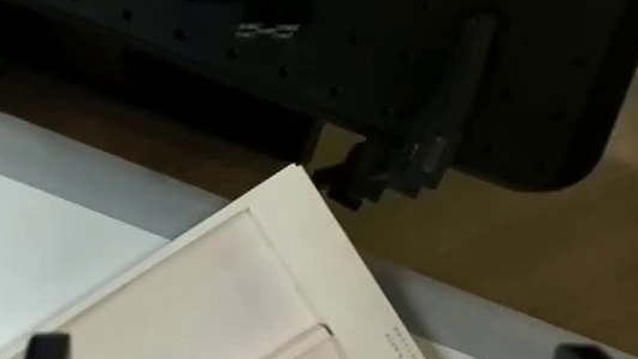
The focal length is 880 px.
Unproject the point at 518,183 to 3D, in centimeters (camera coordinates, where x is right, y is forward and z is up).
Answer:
(11.3, 55.0, -0.4)

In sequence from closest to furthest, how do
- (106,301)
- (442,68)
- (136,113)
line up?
(106,301) < (442,68) < (136,113)

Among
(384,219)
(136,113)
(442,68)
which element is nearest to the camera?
(442,68)

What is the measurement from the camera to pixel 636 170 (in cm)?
142.4

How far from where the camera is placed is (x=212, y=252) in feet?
1.670

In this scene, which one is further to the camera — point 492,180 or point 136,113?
point 136,113

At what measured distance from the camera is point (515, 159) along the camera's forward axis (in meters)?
0.549

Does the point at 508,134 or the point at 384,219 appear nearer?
the point at 508,134

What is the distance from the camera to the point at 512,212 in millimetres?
1388

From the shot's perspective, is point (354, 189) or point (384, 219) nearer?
point (354, 189)

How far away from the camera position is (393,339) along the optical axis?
500 mm

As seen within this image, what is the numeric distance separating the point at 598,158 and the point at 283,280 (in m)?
0.196

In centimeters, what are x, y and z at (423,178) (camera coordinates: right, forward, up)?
(5.4, 50.1, -0.1)

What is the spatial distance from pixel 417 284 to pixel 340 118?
108mm

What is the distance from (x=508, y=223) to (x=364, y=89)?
0.898m

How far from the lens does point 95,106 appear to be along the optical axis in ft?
4.019

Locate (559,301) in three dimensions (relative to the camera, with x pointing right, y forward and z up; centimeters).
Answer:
(35.0, 139.7, -18.6)

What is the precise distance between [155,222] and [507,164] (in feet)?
0.679

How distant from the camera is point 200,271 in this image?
50.8 cm

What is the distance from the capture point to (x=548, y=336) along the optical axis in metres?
0.553

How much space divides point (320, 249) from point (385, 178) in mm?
62

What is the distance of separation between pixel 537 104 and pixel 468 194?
83.3 cm

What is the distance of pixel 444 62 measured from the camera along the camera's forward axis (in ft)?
1.764
